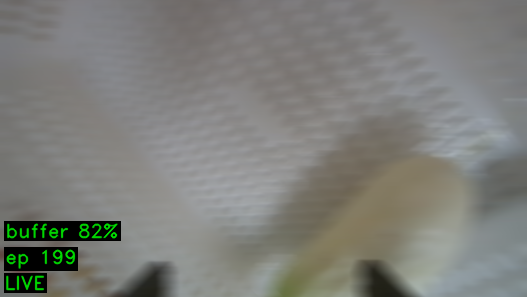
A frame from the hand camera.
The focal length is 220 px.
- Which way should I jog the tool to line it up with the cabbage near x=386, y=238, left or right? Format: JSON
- {"answer": "right"}
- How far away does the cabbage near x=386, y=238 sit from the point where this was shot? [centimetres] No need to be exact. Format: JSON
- {"answer_cm": 11}
